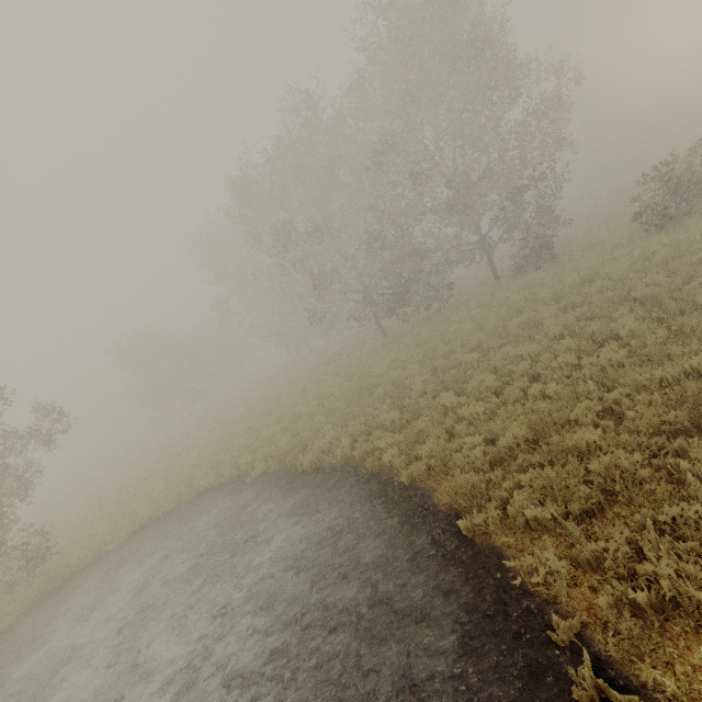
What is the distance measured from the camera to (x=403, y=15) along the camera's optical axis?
17703 millimetres

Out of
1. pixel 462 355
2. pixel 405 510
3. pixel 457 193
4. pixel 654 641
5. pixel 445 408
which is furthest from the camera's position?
pixel 457 193

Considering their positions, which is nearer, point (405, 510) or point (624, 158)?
point (405, 510)

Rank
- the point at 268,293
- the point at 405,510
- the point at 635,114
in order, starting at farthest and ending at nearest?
1. the point at 635,114
2. the point at 268,293
3. the point at 405,510

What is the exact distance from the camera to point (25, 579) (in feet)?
43.7

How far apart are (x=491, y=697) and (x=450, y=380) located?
28.1ft

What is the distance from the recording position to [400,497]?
25.0 ft

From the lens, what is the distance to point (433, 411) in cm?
956

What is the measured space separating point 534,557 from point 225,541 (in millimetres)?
8424

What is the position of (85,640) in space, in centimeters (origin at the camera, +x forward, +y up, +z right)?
(876, -721, -664)

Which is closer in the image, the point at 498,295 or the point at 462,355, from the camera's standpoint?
the point at 462,355

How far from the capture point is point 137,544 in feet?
42.9

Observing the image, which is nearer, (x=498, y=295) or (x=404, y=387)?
(x=404, y=387)

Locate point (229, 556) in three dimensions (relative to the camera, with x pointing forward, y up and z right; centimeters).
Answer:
(901, -528, -311)

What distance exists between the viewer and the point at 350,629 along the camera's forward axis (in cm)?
527

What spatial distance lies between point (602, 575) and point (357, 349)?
2167cm

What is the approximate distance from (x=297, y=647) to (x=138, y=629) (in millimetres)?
5141

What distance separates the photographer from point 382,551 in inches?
253

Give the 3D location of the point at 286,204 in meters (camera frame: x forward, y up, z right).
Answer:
(22.34, 9.32, -4.08)

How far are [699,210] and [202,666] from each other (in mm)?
23599

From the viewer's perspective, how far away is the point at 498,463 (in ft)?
22.5

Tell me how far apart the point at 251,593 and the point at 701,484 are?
7.80 m

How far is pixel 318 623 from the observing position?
18.6ft
